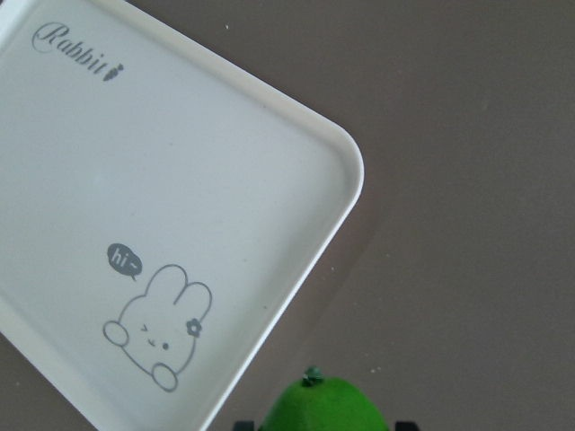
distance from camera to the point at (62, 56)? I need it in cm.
~30.7 centimeters.
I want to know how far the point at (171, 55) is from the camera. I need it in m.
~0.287 meters.
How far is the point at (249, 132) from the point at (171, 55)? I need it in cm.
~8.4 centimeters.
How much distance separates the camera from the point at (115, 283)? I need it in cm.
~26.3 centimeters.
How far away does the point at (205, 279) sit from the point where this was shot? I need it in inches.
~9.9 inches.
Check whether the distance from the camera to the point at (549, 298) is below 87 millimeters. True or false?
False.
